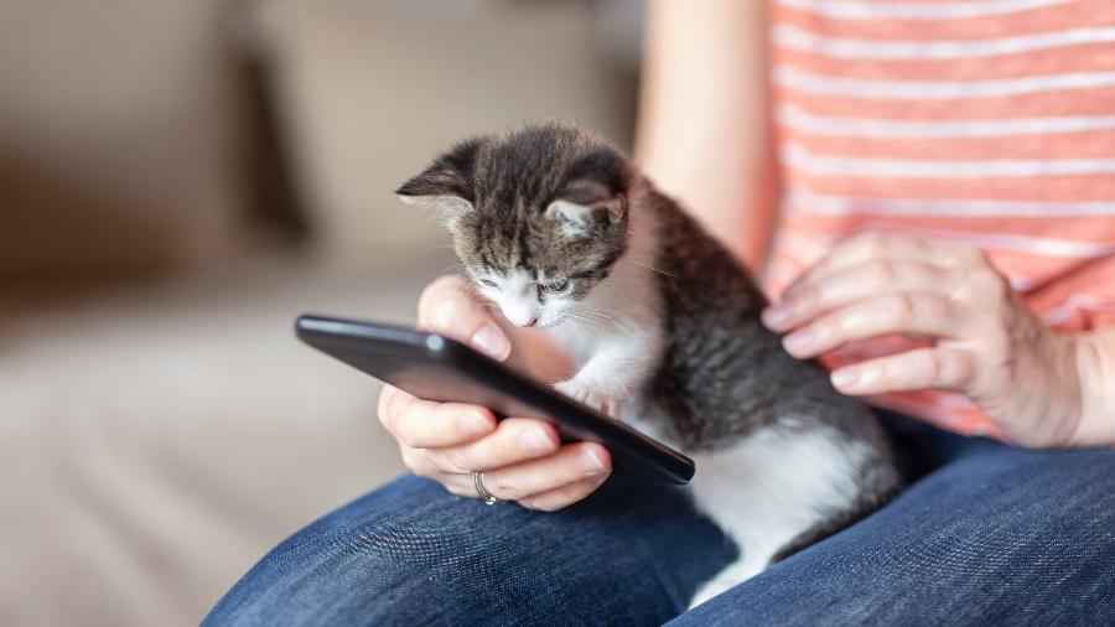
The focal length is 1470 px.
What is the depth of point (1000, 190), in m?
0.552
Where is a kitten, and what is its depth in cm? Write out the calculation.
Location: (660, 332)
Edge pixels: (463, 143), (850, 522)
Size in the image = √((850 - 463)² + (522 - 143)²) = 542 px
True size ≈ 20.0 cm
Depth = focal length · true size / size in the image = 1470 · 20.0 / 542 = 54.2 cm
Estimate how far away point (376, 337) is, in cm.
41.4
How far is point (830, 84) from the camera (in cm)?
59.7
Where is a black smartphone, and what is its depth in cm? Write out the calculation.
Location: (485, 389)
Edge pixels: (299, 319), (693, 471)
Size in the image = √((693 - 299)² + (471 - 319)²) = 422 px
True size ≈ 12.4 cm
Depth = focal length · true size / size in the image = 1470 · 12.4 / 422 = 43.2 cm
